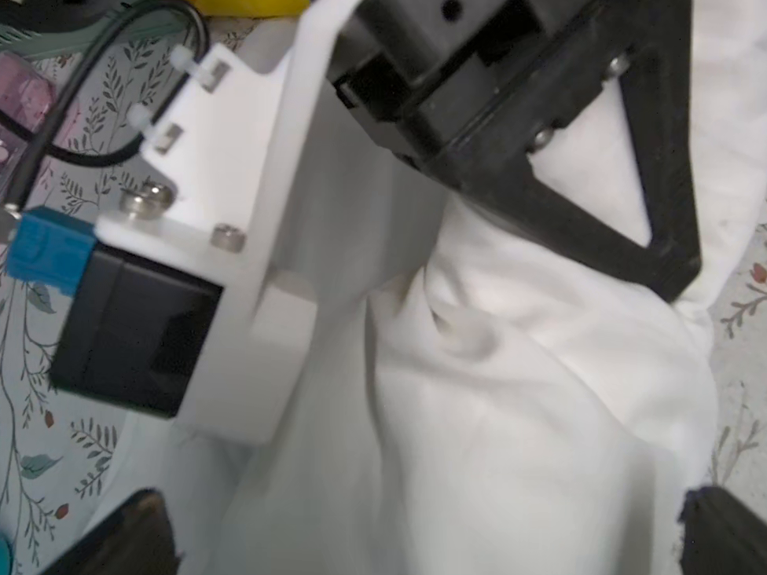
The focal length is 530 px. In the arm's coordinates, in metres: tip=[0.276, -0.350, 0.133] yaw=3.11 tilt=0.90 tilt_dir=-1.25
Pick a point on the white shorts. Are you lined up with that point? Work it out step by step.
White shorts: at (483, 439)
Spot straight below the gripper: (451, 502)
Gap right in the image: about 0.008 m
Gap up in the image: about 0.011 m
Image right, in the arm's axes = (cos(yaw), sin(yaw)) = (cos(3.11), sin(3.11)) = (-1.000, 0.032)
Image up, in the arm's axes = (-sin(yaw), cos(yaw)) = (-0.032, -1.000)
Move = gap right * image right + gap up * image up = 0.008 * (-1.000, 0.032) + 0.011 * (-0.032, -1.000) = (-0.008, -0.011) m
New position = tip + move = (0.276, -0.350) + (-0.008, -0.011) = (0.268, -0.361) m
Length of the move = sqrt((-0.008)^2 + (-0.011)^2) = 0.014 m
Lined up (within 0.02 m)? 0.014 < 0.02, so yes
